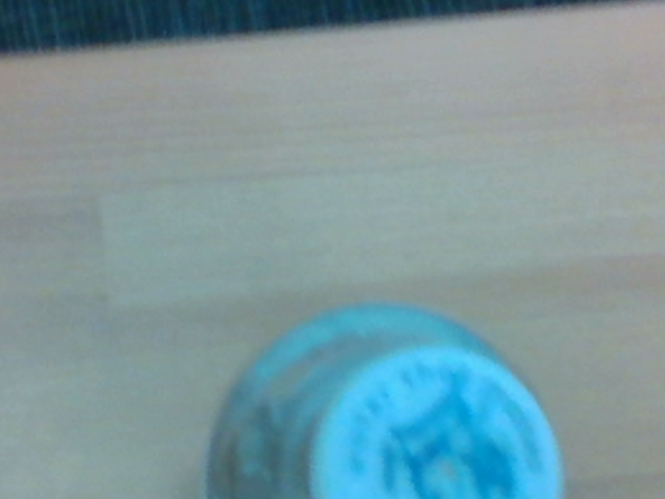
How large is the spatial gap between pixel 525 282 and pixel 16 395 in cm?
13.8

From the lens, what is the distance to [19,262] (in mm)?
404

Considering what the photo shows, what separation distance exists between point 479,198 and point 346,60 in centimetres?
5.2

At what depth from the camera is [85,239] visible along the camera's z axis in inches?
16.03

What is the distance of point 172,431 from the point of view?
399 millimetres

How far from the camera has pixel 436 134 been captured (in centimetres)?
42.2

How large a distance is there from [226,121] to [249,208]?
2.5 centimetres

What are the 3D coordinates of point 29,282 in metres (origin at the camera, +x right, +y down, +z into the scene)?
(-0.079, 0.009, 0.404)

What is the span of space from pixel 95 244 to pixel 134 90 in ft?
0.14

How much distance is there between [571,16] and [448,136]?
49 mm

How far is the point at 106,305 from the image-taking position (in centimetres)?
40.4

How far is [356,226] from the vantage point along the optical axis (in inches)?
16.32

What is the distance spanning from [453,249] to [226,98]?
7.3cm

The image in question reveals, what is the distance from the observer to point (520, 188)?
1.380 feet

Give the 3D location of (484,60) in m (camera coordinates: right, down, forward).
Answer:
(0.041, -0.052, 0.428)

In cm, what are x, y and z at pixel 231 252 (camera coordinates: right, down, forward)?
(-2.7, 0.1, 41.0)

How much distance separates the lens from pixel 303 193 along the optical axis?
41.5 centimetres

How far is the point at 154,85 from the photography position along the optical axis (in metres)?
0.42
